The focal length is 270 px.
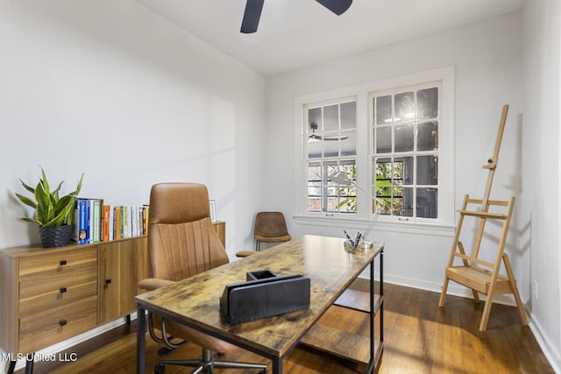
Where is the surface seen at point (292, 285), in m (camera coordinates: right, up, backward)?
(0.04, -0.33, -0.90)

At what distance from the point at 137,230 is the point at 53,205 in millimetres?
583

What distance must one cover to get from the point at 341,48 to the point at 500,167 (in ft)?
7.10

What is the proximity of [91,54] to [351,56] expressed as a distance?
2.83m

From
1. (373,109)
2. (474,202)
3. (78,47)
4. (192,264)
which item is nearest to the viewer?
(192,264)

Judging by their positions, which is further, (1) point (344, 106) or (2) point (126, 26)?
(1) point (344, 106)

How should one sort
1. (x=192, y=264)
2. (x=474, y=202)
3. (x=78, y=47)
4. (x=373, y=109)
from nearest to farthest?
(x=192, y=264)
(x=78, y=47)
(x=474, y=202)
(x=373, y=109)

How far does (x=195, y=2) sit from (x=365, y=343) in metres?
3.18

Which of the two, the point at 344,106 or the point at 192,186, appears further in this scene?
the point at 344,106

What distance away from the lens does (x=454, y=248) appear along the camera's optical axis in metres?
2.61

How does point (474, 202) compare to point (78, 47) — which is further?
point (474, 202)

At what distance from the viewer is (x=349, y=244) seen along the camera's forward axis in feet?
5.85

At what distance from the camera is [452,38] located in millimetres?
2889

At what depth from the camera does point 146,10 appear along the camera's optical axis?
8.29 feet

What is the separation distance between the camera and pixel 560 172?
65.0 inches

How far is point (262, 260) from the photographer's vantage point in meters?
1.54

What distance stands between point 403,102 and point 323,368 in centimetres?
292

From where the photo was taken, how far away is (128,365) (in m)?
1.76

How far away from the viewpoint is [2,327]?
162cm

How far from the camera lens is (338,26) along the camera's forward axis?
2832 mm

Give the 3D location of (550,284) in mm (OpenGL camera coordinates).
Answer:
(1835, -663, -1838)

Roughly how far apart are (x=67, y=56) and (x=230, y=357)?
2464 mm

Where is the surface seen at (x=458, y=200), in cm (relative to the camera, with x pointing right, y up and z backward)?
(190, -14, -289)
